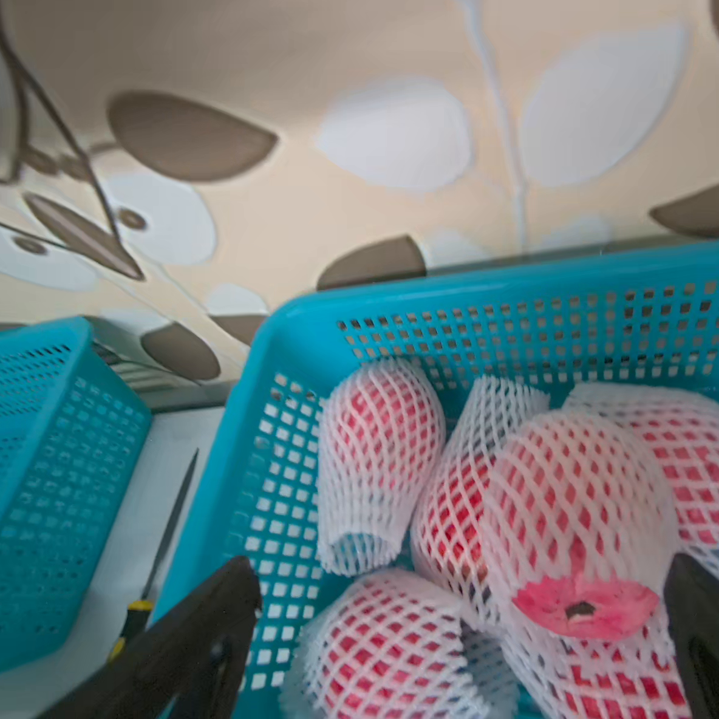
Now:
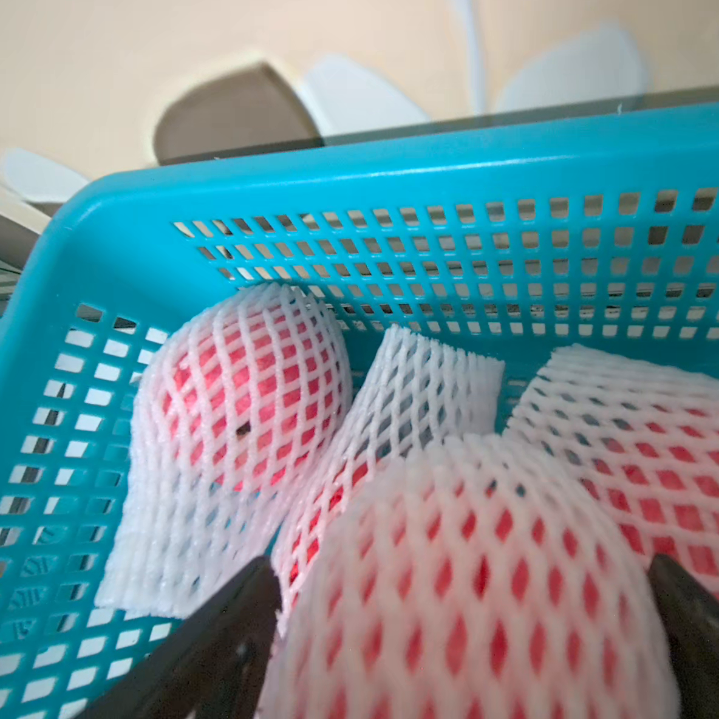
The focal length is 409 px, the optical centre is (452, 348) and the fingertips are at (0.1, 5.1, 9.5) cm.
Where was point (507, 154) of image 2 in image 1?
[544, 276]
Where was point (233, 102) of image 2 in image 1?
[378, 254]
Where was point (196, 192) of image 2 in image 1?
[355, 303]
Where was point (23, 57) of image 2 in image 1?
[266, 237]
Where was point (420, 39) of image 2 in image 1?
[492, 221]
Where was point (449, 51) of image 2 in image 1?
[506, 225]
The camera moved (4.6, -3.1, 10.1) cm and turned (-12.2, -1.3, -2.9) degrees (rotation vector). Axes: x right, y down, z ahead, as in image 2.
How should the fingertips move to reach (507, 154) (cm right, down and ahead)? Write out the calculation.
Match in image 1: (544, 276)
Lens distortion: small
Without the rotation = (544, 276) rotated by (12.2, 1.3, 2.9) degrees = (566, 186)
Shift in x = 566 − 507 = 59 px
Pixels from centre = 566 − 452 = 114 px
Depth = (focal length × move right − pixels from centre × move ahead) / shift = (409 × 4.6 − 114 × 10.1) / 59 = (1881.4 − 1151.4) / 59 = 730 / 59 = 12.4 cm
Right of the camera ≈ 1.7 cm
Down from the camera ≈ -5.5 cm
Offset = (right, down, depth) − fingertips = (1.7, -5.5, 12.4) − (0.1, 5.1, 9.5) = (1.6, -10.6, 2.9) cm
Between the fingers? no
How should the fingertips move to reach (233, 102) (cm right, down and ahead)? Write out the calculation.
Match in image 1: (378, 254)
Lens distortion: small
Without the rotation = (378, 254) rotated by (12.2, 1.3, 2.9) degrees = (390, 153)
Shift in x = 390 − 233 = 157 px
Pixels from centre = 390 − 452 = -62 px
Depth = (focal length × move right − pixels from centre × move ahead) / shift = (409 × 4.6 − (-62) × 10.1) / 157 = (1881.4 − (-626.2)) / 157 = 2507.6 / 157 = 16.0 cm
Right of the camera ≈ -8.6 cm
Down from the camera ≈ -9.0 cm
Offset = (right, down, depth) − fingertips = (-8.6, -9.0, 16.0) − (0.1, 5.1, 9.5) = (-8.7, -14.1, 6.5) cm
Between the fingers? no
